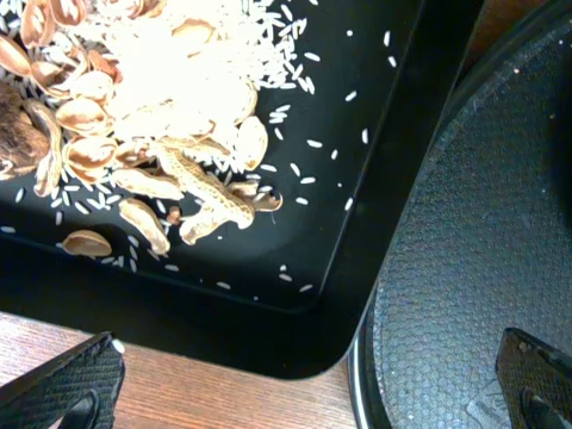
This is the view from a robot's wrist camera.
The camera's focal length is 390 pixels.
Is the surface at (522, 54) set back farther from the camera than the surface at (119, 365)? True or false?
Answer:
true
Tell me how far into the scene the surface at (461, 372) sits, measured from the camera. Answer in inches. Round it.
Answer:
8 inches
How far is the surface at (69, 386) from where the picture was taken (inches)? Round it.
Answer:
3 inches
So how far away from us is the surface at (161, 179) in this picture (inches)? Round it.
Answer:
7 inches
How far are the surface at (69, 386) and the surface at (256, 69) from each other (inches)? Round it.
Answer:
5 inches
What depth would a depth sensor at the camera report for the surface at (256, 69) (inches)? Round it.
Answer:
6 inches
